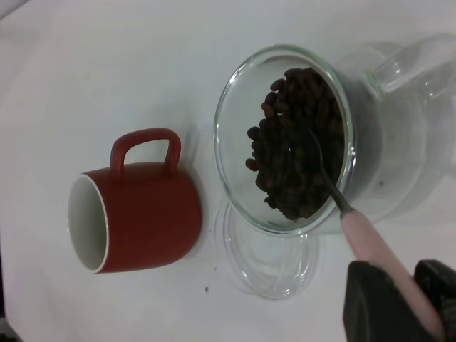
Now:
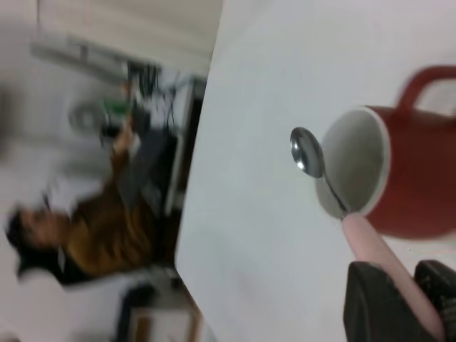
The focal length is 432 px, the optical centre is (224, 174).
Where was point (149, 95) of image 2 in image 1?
out of view
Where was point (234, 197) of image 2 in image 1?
[43, 244]
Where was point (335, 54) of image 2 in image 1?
[90, 106]
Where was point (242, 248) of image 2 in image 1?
[60, 291]
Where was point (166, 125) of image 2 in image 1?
out of view
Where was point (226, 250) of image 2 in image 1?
[48, 296]
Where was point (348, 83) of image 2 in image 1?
[104, 132]
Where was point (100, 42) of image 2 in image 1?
out of view
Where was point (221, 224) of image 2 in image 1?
[38, 272]
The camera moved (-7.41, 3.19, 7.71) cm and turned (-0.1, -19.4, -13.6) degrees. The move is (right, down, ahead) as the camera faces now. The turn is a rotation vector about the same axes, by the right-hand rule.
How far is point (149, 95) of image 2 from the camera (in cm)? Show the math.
Match in image 1: out of view, so can't triangulate
Depth ≈ 173.8 cm
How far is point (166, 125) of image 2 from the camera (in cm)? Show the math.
Match in image 1: out of view, so can't triangulate
Depth ≈ 142.5 cm
